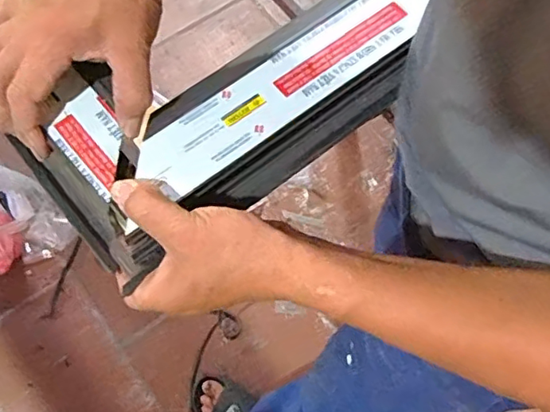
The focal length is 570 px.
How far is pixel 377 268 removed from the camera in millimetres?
342

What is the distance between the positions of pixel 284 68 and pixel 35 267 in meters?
0.979

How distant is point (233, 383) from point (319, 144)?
822 millimetres

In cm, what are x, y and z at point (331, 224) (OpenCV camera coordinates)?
(12.9, 4.5, 136.2)

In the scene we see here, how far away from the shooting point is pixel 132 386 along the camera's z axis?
1.149 meters

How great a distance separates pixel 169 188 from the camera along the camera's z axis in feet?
1.228

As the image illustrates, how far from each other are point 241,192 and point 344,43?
135 mm

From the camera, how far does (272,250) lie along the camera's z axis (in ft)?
1.135

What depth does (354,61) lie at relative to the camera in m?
0.429

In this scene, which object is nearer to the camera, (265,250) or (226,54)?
(265,250)

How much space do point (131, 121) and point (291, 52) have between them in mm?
131

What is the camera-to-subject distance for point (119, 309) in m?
1.192

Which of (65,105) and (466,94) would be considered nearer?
(466,94)

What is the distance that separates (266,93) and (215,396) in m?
0.850

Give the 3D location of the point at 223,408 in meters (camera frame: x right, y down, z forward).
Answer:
(-0.103, 0.400, 1.094)

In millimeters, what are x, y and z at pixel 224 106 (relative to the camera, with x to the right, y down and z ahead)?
(-37, -70, 404)

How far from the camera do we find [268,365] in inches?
47.35

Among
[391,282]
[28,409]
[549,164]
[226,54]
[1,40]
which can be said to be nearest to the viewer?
[549,164]

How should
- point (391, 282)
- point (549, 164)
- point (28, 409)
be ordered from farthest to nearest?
point (28, 409)
point (391, 282)
point (549, 164)

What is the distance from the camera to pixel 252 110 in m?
0.405

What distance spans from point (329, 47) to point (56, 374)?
982 millimetres

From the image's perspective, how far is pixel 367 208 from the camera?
1.376m

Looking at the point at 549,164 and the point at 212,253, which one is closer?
the point at 549,164
